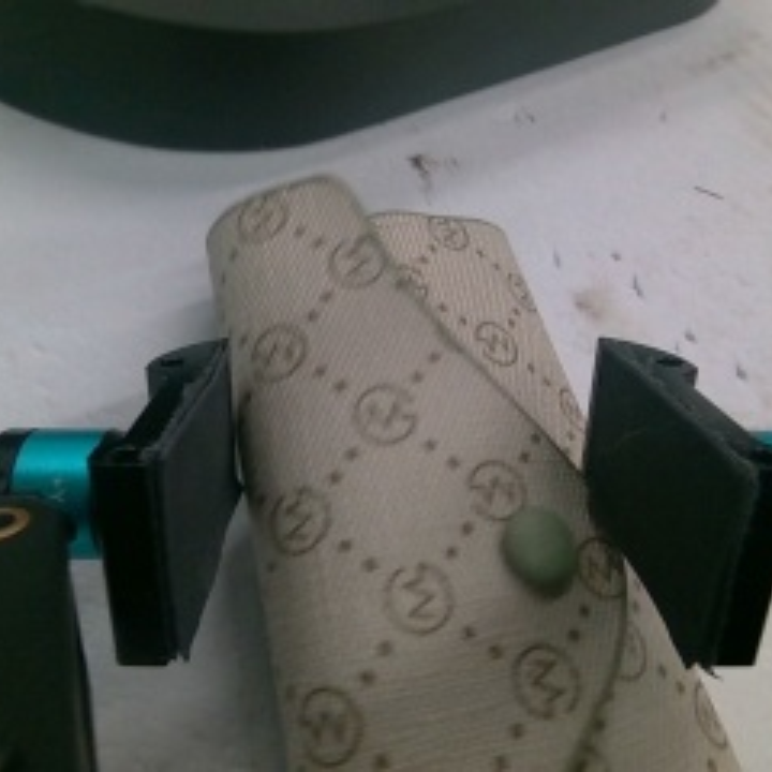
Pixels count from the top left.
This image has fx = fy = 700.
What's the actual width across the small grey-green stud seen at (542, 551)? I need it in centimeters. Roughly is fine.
1 cm, roughly.
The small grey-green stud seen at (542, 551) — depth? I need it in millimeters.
Depth: 88 mm.
